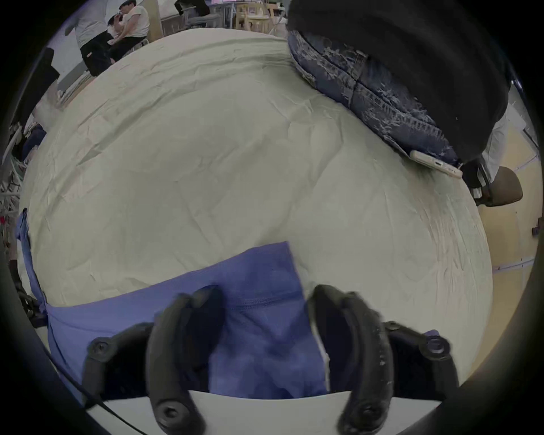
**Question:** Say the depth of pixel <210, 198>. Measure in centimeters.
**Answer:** 11.0

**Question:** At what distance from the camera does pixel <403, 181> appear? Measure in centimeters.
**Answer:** 14.4

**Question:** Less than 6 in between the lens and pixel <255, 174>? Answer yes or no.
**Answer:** Yes.

